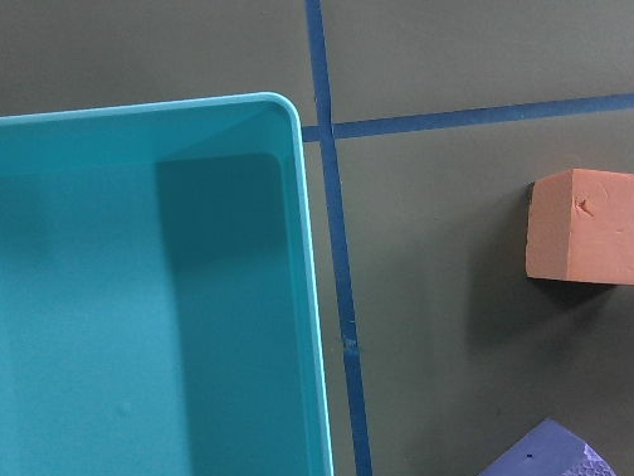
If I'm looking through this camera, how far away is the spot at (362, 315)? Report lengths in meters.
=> 0.378 meters
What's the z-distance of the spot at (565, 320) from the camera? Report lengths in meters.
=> 0.382 meters
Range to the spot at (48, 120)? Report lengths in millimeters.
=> 266 millimeters
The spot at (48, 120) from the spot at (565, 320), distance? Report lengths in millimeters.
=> 326 millimeters
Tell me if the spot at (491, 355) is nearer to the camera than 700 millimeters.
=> yes
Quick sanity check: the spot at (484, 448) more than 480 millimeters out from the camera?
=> no
